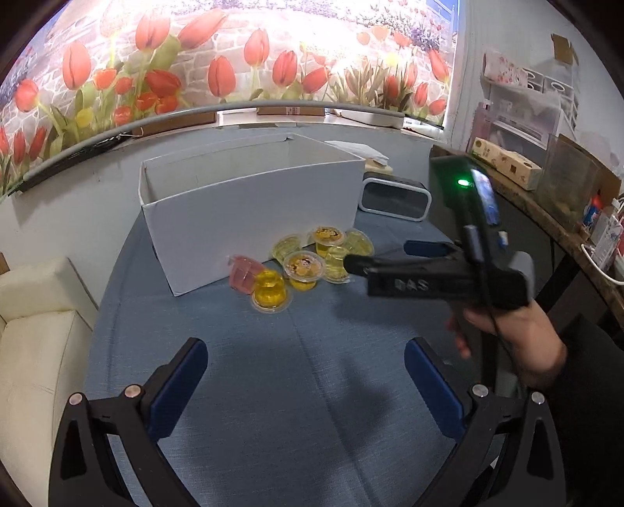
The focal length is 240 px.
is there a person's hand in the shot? Yes, a hand is visible on the right side holding a black device.
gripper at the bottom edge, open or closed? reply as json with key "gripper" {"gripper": "open"}
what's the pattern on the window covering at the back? red tulips on a pale brick background
How far does the camera sit from point x=409, y=161? Point x=409, y=161 sits about 668 mm away.
